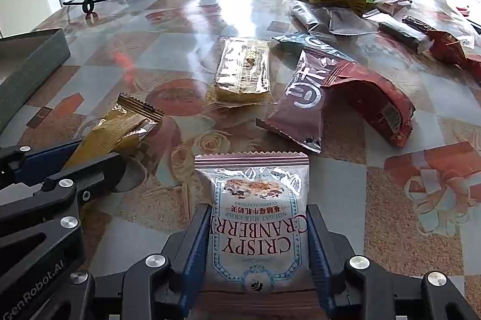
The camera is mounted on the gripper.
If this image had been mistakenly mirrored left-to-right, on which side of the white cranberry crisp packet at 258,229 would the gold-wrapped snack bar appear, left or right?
right

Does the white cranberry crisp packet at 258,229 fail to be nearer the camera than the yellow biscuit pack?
no

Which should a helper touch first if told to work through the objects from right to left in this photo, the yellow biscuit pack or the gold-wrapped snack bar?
the yellow biscuit pack

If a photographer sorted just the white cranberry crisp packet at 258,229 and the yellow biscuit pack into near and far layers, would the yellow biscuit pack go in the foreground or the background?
the background

